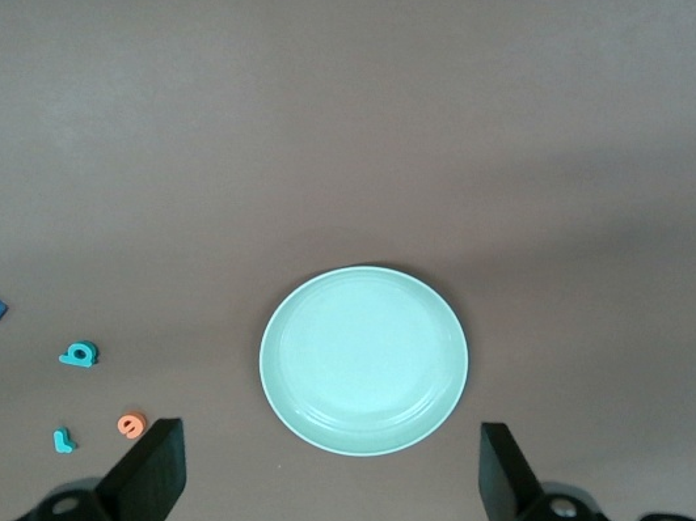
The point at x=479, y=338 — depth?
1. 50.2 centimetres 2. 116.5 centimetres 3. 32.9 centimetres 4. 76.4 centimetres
1
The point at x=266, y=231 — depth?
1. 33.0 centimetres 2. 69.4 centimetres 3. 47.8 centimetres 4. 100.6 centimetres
3
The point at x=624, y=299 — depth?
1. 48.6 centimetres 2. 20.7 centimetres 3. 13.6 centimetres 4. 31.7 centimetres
1
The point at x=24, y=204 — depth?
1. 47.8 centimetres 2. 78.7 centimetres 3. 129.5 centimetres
1
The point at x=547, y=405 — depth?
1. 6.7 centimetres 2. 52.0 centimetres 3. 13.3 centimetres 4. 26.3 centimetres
2
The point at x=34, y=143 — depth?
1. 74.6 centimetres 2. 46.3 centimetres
2
